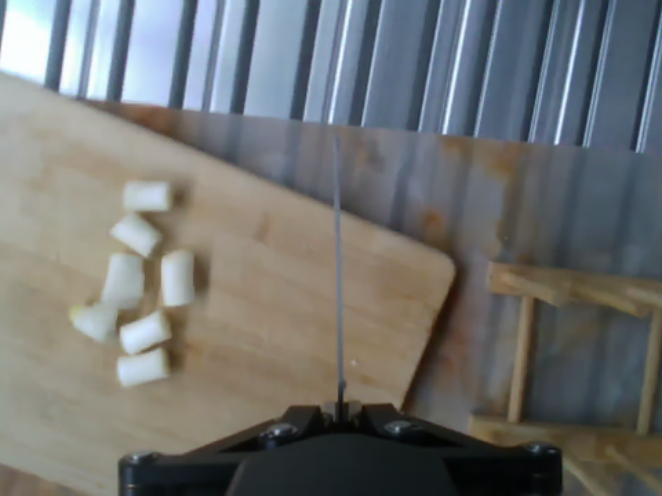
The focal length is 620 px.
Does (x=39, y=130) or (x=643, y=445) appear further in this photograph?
(x=643, y=445)

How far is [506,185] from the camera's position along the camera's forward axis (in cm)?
43.1

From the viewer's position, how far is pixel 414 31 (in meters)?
0.422

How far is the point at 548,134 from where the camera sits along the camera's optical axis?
432 mm

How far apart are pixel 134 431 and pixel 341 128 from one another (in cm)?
24.4

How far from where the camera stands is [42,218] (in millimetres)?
402

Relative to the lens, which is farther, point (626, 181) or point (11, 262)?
point (626, 181)

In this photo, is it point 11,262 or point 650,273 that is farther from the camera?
point 650,273

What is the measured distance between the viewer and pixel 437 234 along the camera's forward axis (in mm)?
432

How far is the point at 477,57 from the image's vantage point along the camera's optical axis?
0.426 metres

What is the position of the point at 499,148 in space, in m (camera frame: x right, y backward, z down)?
(0.118, -0.429, -0.070)

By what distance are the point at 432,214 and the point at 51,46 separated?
27.4 centimetres

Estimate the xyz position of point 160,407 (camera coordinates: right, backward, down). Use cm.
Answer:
(-11.2, -41.7, 10.5)

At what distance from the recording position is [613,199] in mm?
436

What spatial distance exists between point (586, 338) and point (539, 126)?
15.5 centimetres

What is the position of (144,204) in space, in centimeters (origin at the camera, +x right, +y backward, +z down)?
(-11.7, -39.5, -2.7)

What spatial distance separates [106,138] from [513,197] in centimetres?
27.3

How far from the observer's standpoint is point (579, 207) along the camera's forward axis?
43.5 cm

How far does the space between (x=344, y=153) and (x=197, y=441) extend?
0.217 m

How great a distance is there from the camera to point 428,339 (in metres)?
0.421

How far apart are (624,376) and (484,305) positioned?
0.380 feet
